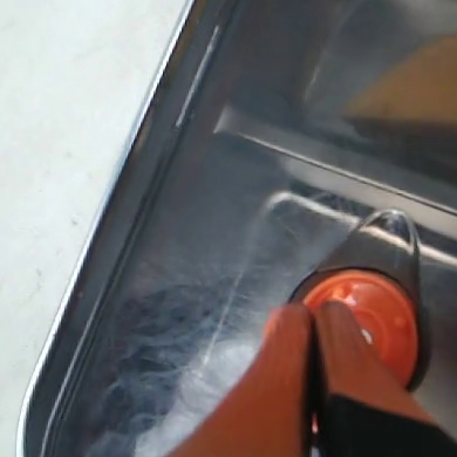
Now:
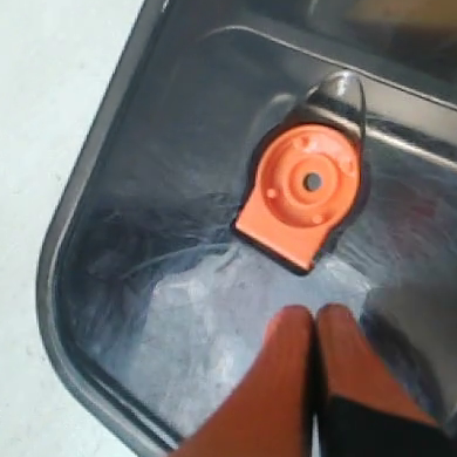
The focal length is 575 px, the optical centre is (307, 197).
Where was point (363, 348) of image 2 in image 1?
on the gripper
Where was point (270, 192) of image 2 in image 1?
moved
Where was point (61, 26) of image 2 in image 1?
[50, 114]
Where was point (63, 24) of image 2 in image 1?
[52, 111]
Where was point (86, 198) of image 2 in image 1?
moved
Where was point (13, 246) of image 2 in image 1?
out of view
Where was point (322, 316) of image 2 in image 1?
on the gripper
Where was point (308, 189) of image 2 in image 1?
moved
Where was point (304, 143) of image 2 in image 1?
moved
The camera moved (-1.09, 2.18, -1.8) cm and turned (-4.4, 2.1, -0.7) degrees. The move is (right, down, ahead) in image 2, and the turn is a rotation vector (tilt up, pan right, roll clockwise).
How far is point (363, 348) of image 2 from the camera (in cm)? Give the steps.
Same point in image 1: it moves with the camera, so can't triangulate
Depth by eye ≈ 9.6 cm
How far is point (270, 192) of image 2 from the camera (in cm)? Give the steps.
Same point in image 1: it moved, so can't triangulate
Depth by eye ≈ 15.8 cm
